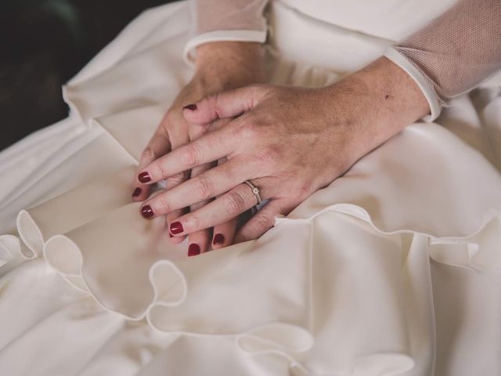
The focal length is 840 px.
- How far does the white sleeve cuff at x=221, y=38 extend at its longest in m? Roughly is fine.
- 0.07 m.
